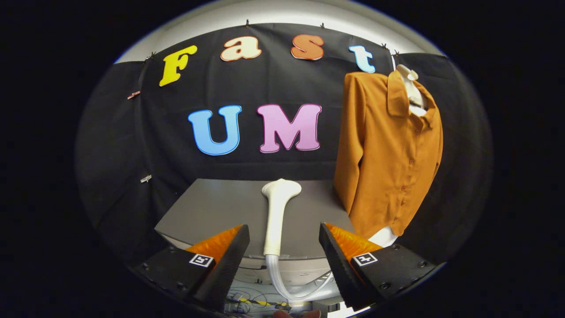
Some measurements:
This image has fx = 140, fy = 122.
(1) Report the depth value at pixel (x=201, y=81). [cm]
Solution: 55.0 cm
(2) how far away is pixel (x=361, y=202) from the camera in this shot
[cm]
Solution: 33.0 cm
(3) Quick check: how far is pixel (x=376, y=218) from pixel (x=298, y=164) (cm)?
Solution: 59.5 cm
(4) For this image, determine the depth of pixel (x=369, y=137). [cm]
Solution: 27.5 cm
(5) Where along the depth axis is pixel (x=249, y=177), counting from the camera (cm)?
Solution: 86.4 cm
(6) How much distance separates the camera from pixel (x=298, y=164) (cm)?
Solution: 87.9 cm
